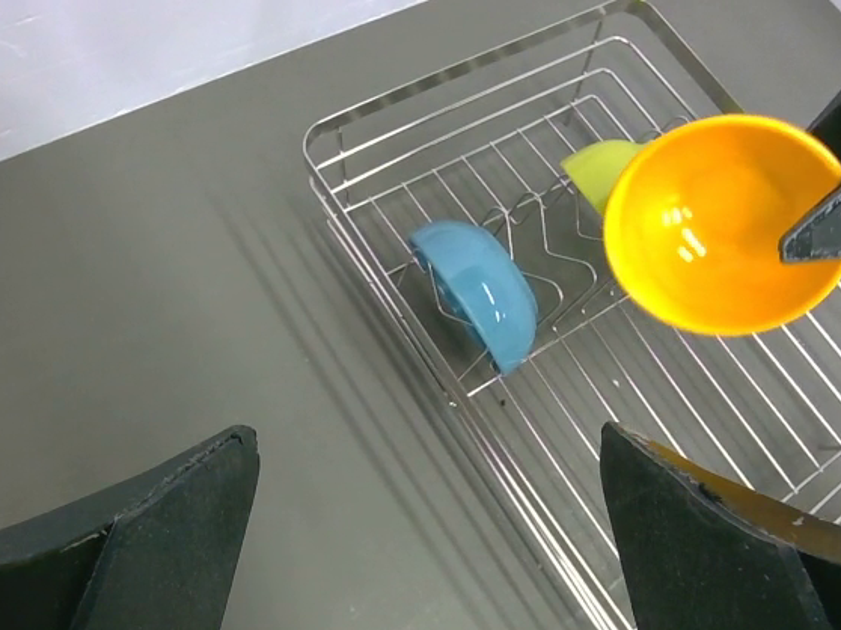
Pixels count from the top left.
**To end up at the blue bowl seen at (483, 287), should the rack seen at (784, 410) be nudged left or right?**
left

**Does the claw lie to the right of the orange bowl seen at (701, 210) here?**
no

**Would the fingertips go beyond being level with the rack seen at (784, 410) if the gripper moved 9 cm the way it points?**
no

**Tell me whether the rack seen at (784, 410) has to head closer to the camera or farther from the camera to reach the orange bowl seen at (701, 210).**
closer

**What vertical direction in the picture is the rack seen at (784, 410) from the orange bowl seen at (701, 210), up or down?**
down

